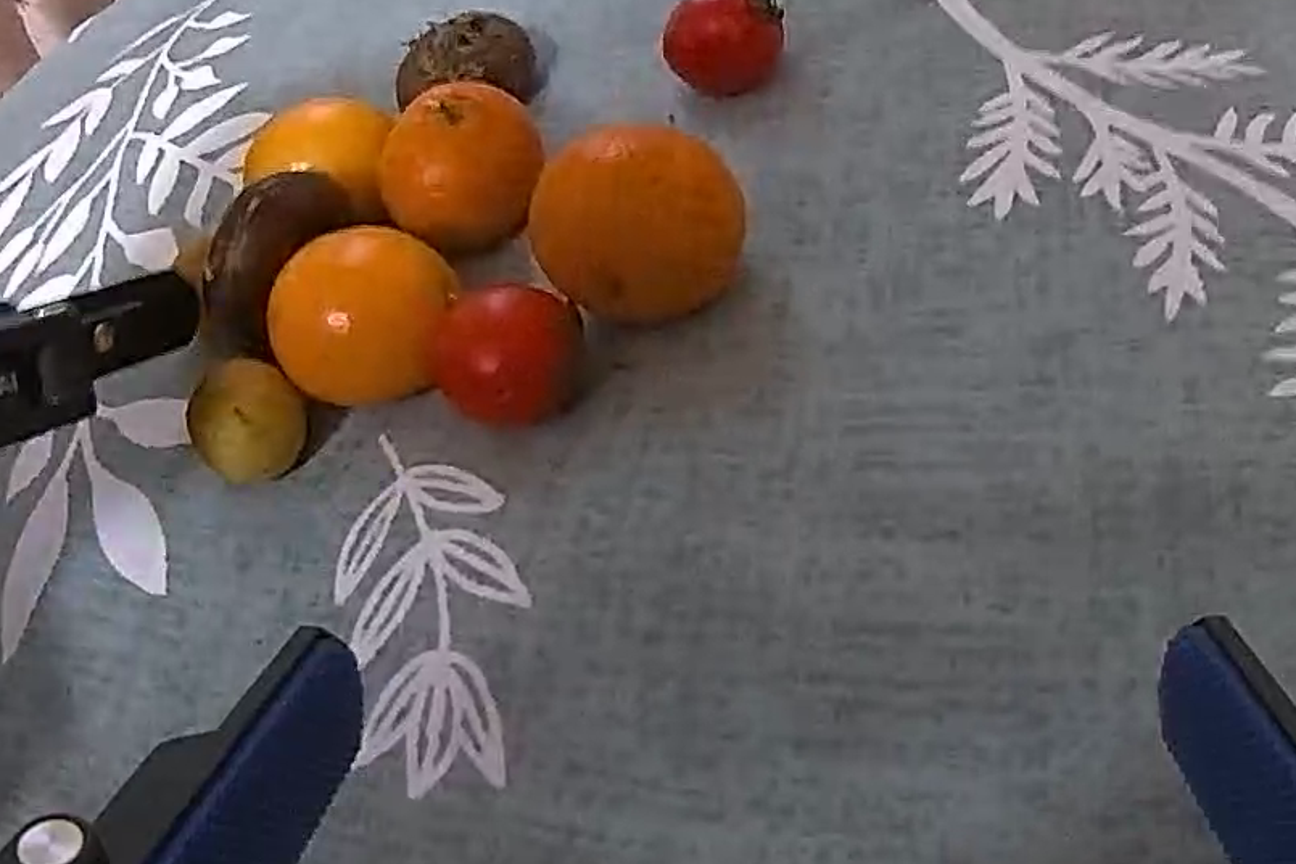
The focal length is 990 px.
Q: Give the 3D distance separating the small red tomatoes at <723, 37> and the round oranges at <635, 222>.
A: 7.9 cm.
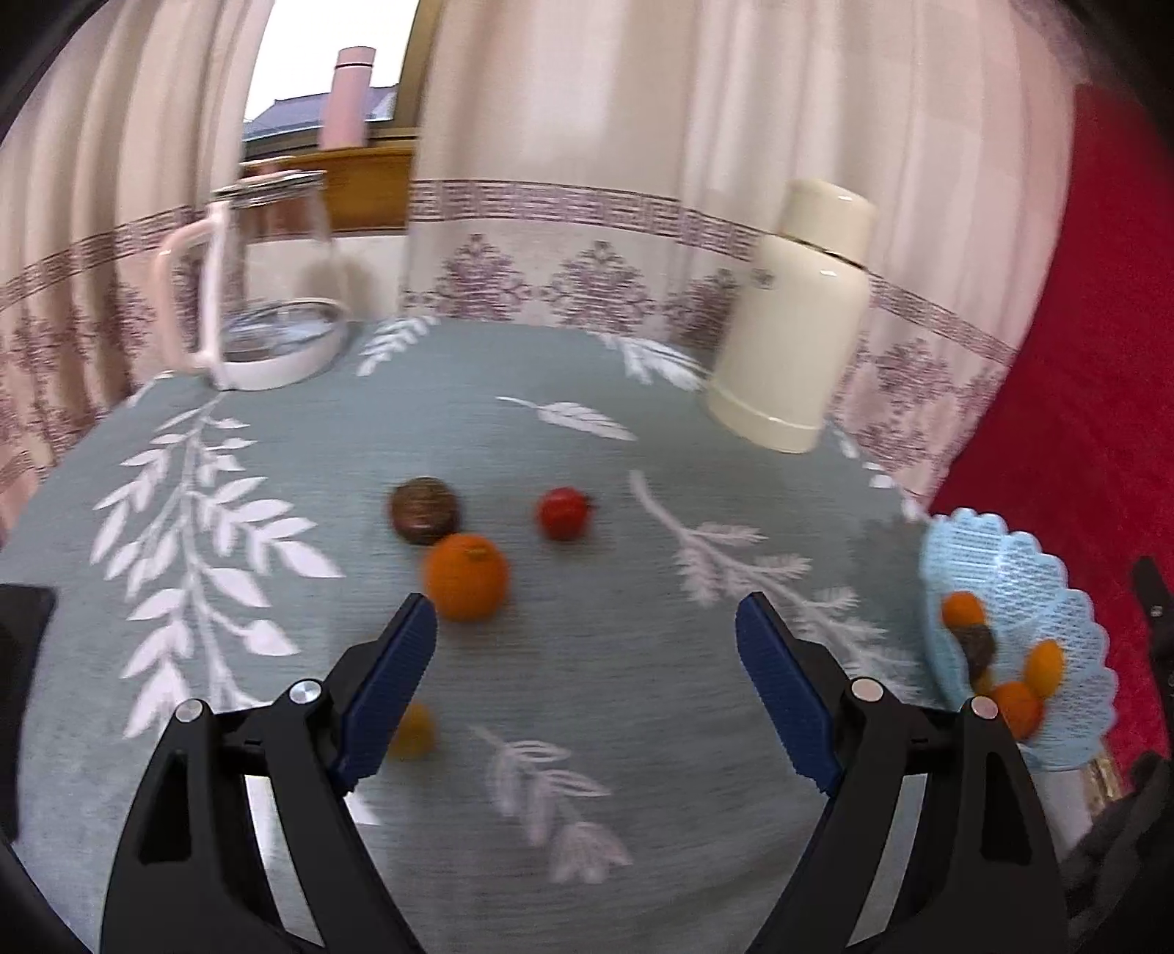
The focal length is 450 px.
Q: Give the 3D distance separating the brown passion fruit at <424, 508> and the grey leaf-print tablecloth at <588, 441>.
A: 14.3 cm.
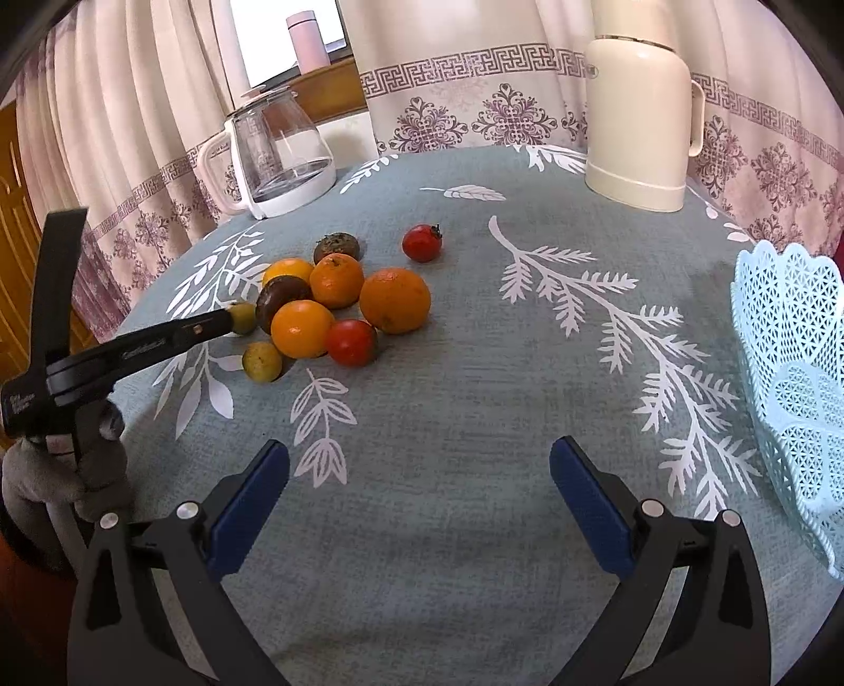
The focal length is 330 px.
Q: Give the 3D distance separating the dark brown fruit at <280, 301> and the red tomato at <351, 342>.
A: 6.5 cm.
